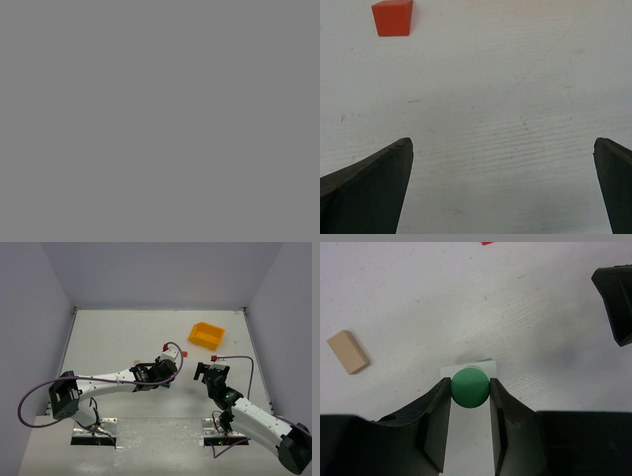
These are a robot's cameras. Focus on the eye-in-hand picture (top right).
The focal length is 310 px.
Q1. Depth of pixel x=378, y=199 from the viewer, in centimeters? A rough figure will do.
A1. Looks like 12 centimeters.

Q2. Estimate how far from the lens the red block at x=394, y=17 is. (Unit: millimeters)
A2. I'd say 278 millimeters.

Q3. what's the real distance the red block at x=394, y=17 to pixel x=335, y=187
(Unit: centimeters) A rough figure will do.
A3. I get 22 centimeters.

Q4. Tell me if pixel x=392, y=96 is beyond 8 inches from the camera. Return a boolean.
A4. True

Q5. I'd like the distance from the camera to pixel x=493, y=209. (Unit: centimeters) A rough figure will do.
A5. Looks like 23 centimeters.

